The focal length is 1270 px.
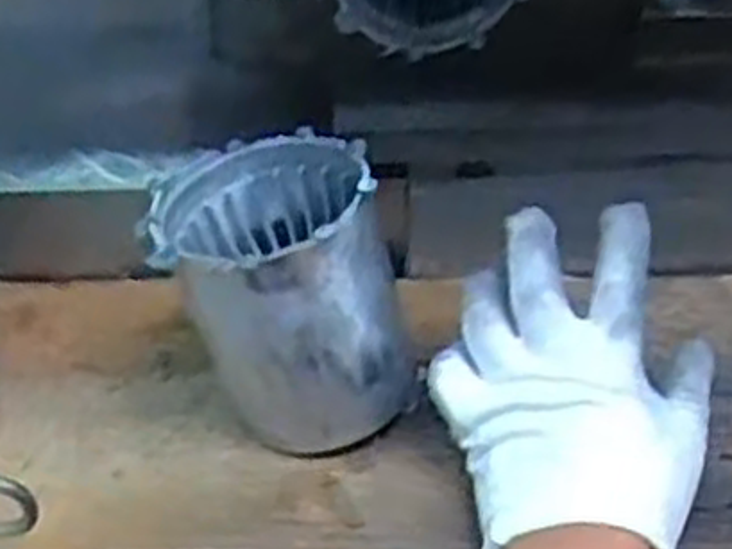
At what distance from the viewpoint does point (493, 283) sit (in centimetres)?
55.8

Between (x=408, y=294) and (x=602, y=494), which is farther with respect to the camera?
(x=408, y=294)

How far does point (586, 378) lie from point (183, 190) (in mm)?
192

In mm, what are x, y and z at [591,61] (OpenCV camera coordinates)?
(110, -104, 625)

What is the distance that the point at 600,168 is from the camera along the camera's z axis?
61.7 centimetres

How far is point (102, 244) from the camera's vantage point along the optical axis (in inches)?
26.56

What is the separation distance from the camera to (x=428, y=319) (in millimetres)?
662

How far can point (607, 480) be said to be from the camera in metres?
0.496

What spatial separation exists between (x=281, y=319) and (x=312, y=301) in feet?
0.054

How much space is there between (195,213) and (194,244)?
0.045ft

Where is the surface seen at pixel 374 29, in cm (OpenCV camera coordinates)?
(0.5, -11.9, 62.7)

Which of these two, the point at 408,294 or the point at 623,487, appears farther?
the point at 408,294

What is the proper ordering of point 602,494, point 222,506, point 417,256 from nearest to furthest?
point 602,494
point 222,506
point 417,256

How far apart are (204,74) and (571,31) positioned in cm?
18.8

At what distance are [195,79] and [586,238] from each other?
21.8 centimetres

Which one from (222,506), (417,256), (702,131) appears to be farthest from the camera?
(417,256)

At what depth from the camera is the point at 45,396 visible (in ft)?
2.011

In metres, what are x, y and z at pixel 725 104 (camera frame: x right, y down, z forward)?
(0.175, -0.083, 0.619)

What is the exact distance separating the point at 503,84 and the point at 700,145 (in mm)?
99

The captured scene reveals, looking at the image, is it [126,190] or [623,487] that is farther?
[126,190]

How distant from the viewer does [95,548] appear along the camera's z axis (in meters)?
0.533

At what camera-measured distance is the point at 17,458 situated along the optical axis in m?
0.575

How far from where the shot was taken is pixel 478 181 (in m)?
0.627
